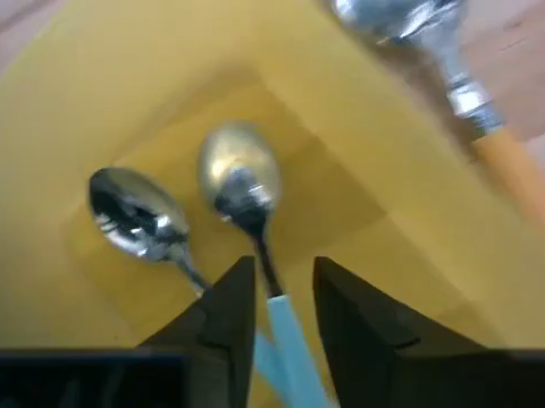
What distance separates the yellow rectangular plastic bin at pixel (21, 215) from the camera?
14.5 centimetres
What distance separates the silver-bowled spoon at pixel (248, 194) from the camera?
12.6 centimetres
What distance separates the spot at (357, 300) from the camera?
7.6 centimetres
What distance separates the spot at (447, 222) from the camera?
14.4 centimetres
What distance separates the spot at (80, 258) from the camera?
14.9 centimetres
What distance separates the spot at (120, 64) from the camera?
14.4 centimetres
